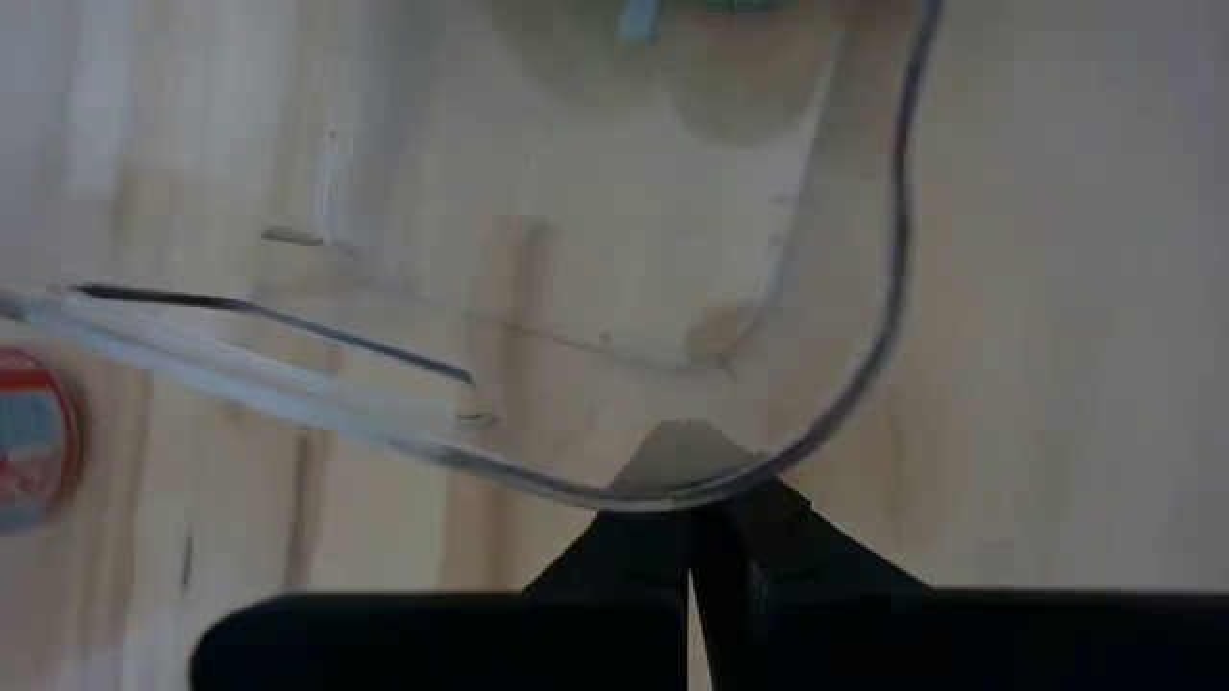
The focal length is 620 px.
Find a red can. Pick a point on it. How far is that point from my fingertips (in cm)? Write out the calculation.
Where the fingertips would meet: at (677, 460), depth ≈ 11.0 cm
Red can: at (41, 432), depth ≈ 20.4 cm
Forward = object depth - fingertip depth = 20.4 - 11.0 = 9.4 cm
Right of the fingertips ≈ -20.1 cm
Down from the fingertips ≈ 0.8 cm
Straight-line distance = √(forward² + right² + down²) = √(9.4² + (-20.1)² + 0.8²) = 22.2 cm
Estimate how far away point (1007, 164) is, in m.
0.16
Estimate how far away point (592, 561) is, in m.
0.06
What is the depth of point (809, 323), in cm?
17.1
